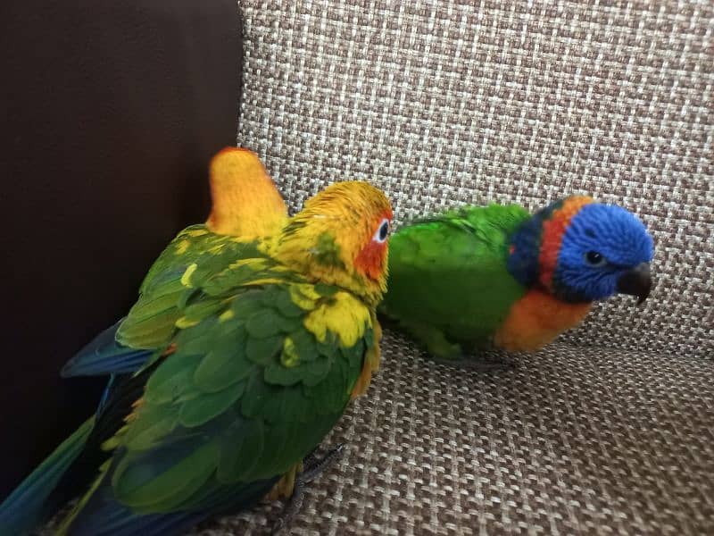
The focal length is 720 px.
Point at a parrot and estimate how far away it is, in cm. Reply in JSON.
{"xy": [510, 272], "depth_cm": 29.6}
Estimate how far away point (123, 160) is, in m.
0.24
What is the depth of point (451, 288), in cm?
29.8
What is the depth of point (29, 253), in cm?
20.3
